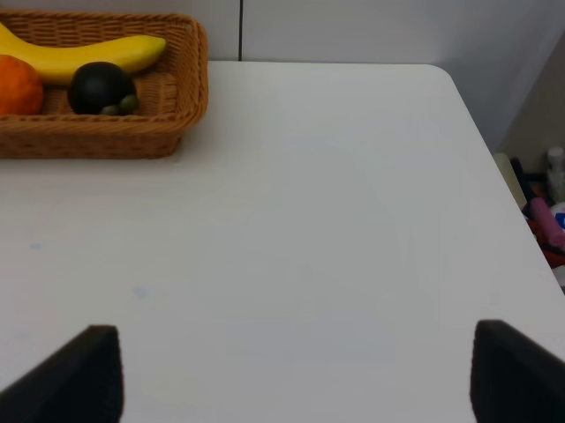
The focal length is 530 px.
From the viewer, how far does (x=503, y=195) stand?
540 millimetres

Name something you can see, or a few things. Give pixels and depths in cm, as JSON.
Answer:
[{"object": "shallow light orange-tan wicker basket", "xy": [107, 136], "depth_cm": 47.9}]

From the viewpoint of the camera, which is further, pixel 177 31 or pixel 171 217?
pixel 177 31

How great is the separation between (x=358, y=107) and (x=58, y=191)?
340mm

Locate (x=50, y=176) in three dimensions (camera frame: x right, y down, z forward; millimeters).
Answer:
(-218, -37, 506)

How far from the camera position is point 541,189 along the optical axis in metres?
0.852

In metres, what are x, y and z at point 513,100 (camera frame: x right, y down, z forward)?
(0.320, -0.160, 0.744)

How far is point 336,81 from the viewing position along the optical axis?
2.160 feet

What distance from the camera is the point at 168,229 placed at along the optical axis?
1.553ft

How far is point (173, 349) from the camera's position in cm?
39.5

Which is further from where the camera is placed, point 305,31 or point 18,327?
point 305,31

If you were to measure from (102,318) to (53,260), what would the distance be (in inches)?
2.92

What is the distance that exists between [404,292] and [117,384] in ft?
1.182

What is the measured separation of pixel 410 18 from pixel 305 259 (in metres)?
0.354

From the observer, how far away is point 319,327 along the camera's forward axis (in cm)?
41.8

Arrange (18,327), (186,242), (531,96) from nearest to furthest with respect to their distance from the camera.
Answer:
(18,327), (186,242), (531,96)

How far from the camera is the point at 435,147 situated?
0.585 metres

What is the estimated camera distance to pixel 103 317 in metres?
0.409
